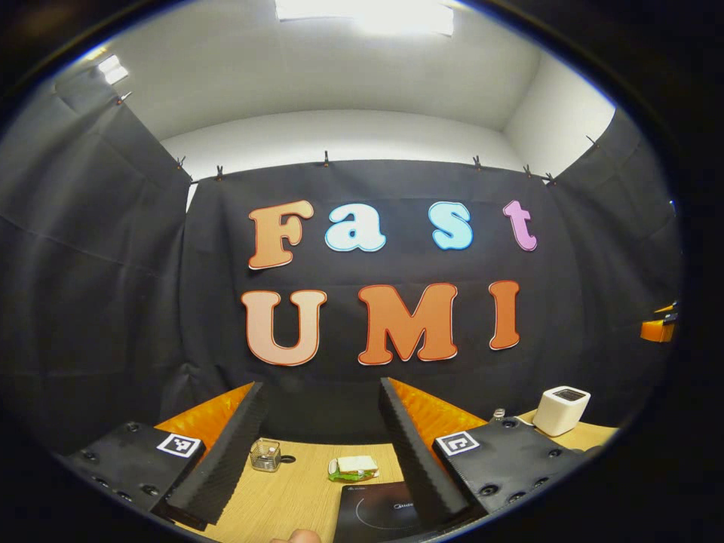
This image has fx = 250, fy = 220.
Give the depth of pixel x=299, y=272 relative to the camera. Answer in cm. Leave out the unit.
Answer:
85.6
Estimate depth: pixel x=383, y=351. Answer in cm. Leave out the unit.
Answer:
77.3
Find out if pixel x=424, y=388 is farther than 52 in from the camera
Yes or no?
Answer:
No
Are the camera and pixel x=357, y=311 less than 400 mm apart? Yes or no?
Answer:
No
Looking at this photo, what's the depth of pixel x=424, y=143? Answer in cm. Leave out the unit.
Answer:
208.7
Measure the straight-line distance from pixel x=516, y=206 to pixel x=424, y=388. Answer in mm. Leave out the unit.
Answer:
933
